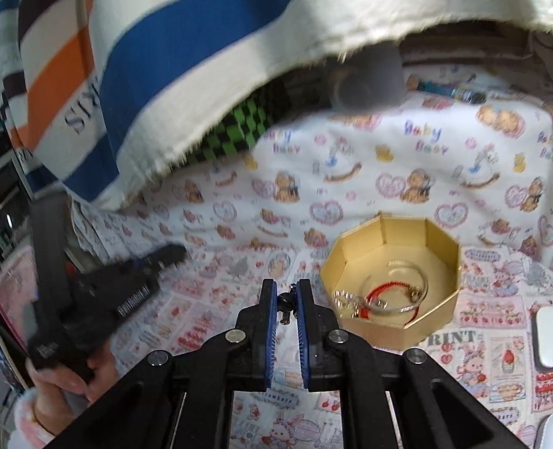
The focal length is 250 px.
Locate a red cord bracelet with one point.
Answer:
(384, 287)

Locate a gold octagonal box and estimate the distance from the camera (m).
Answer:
(430, 234), 0.215 m

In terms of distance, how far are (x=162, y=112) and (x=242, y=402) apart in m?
0.24

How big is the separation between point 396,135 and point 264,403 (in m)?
0.24

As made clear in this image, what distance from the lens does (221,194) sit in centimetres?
30.6

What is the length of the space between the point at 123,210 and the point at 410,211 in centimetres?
46.8

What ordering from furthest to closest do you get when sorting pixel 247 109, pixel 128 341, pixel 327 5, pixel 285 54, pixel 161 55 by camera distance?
pixel 128 341 → pixel 247 109 → pixel 285 54 → pixel 161 55 → pixel 327 5

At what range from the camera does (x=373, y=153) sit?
203mm

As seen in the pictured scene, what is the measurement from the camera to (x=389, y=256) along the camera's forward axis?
24.4cm

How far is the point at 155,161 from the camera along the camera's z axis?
0.19 metres

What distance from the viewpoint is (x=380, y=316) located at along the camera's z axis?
195 millimetres

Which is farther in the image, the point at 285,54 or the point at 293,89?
the point at 293,89

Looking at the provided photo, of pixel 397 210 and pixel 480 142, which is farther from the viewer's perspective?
pixel 397 210

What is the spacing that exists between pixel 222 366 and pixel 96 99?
35.4 centimetres

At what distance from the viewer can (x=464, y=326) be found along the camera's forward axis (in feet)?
0.49

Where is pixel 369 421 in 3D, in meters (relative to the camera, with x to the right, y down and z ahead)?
(0.021, 0.046, 0.043)

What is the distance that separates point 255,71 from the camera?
18.6cm

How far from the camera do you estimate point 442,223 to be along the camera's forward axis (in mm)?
216

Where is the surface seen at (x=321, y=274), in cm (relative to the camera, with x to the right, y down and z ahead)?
(3.9, 4.3, 21.6)
